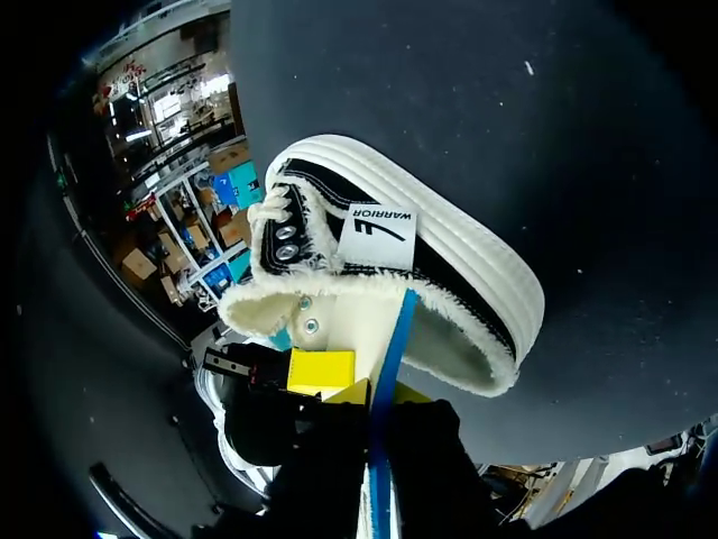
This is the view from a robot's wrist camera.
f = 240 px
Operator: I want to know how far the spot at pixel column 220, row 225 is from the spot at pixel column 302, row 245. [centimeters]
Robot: 281.5 centimeters
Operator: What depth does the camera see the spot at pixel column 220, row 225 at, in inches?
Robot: 87.6 inches
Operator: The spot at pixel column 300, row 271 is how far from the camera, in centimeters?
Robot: 9.8 centimeters
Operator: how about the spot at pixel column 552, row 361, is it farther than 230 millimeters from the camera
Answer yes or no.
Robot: no
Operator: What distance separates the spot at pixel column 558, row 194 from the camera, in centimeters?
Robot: 7.2 centimeters
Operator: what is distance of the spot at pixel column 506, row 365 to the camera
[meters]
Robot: 0.092 meters
